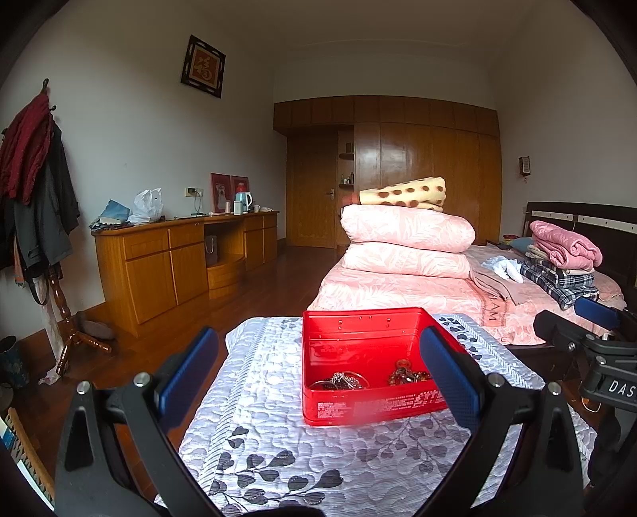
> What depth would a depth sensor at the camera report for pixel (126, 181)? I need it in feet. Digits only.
4.5
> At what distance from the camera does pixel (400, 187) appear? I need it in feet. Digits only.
3.7
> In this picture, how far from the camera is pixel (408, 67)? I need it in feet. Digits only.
9.2
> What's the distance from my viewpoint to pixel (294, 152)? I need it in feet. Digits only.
13.5
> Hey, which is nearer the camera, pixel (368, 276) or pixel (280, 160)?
pixel (368, 276)
